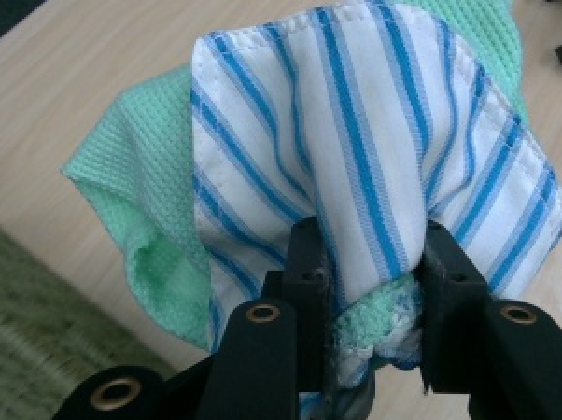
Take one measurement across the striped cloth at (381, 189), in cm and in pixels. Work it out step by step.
Physical size ≈ 9.1 cm
Opposite edges: (194, 213), (552, 169)
Size in pixels = sqrt((552 - 194)^2 + (213 - 169)^2) = 361 px
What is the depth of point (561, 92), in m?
0.35
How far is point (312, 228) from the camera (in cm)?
9.9
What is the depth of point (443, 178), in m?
0.10
